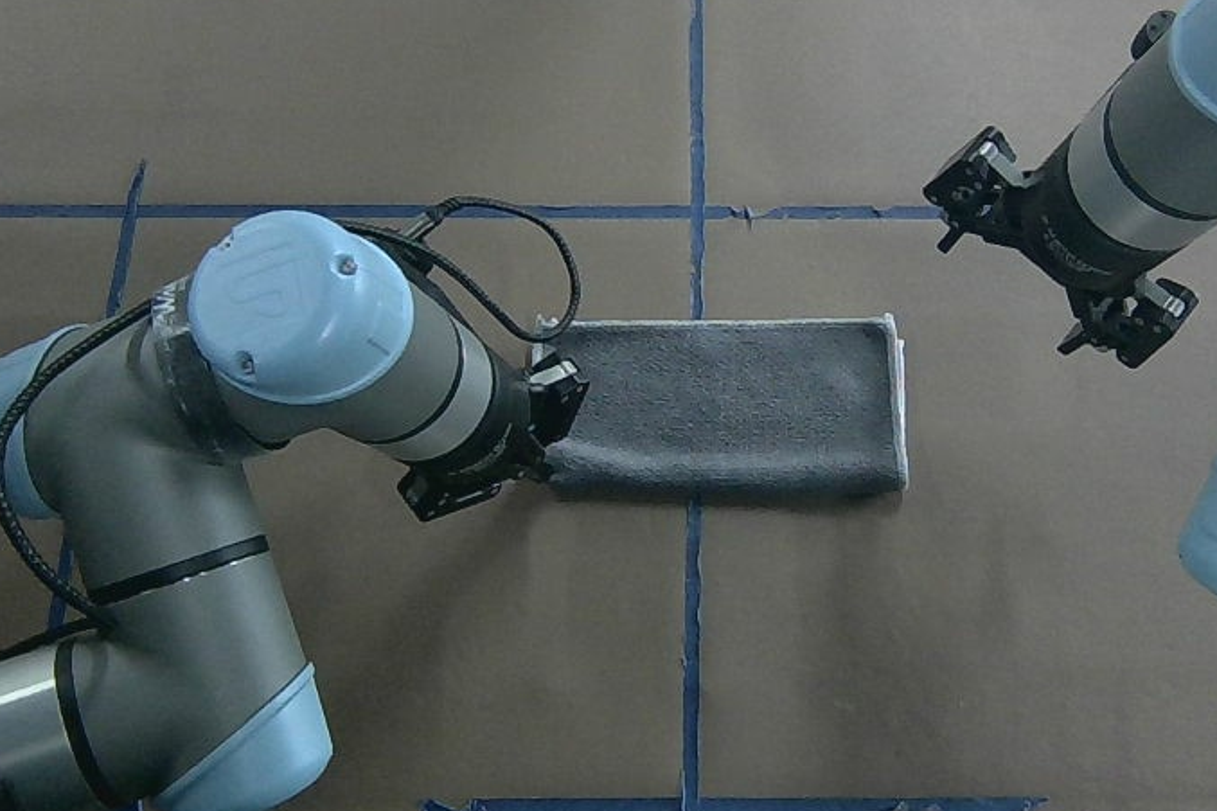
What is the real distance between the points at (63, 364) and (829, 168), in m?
0.54
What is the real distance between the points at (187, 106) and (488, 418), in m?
0.45
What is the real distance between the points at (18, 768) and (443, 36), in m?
0.61
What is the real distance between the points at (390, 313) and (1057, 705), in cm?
49.4
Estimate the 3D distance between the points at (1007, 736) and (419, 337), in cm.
45.1
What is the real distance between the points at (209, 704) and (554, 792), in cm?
28.9
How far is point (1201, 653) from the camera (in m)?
0.79
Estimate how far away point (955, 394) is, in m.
0.85
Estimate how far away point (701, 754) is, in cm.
76.7
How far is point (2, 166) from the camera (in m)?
0.90
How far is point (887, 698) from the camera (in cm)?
78.1
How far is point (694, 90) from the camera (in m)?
0.93
